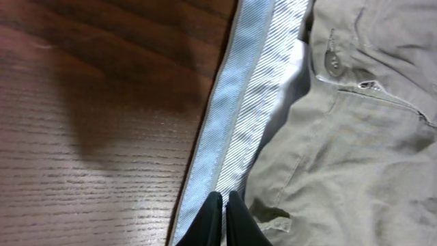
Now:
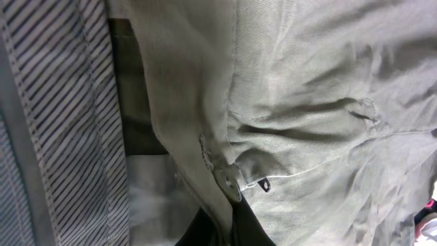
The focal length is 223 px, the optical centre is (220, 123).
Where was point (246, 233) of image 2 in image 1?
on the gripper
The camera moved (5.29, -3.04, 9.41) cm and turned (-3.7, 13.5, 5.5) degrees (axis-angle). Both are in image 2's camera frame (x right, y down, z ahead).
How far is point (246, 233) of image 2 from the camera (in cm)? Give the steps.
Match in image 1: it moves with the camera, so can't triangulate
Depth ≈ 6.0 cm
